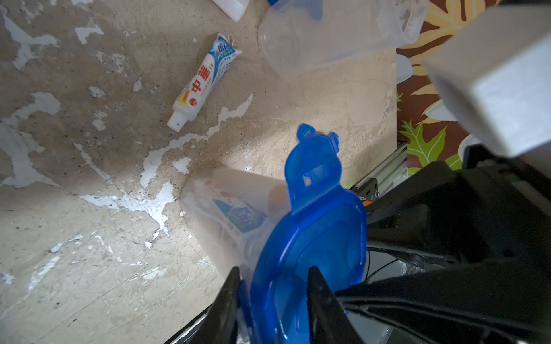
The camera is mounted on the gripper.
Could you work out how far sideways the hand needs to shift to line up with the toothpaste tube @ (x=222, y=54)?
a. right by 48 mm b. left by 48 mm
b
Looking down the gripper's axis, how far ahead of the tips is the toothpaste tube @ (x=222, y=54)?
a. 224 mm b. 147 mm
b
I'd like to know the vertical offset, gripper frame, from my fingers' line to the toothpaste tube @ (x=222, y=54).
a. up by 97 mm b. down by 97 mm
a
